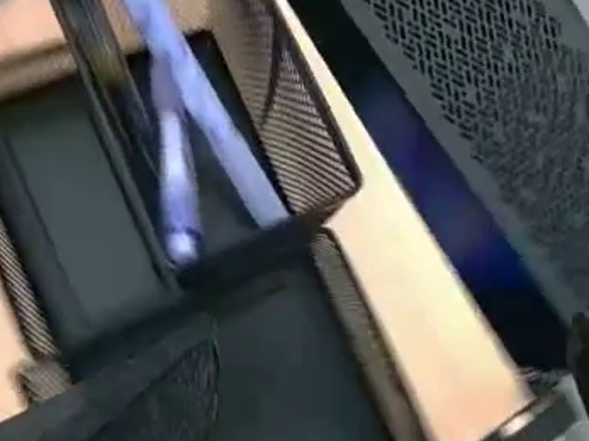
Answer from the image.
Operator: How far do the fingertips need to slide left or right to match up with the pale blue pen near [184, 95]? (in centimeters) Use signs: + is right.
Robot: -5.9
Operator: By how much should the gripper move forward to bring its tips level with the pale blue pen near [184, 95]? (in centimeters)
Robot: 7.4
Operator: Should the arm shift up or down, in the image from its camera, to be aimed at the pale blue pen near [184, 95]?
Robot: up
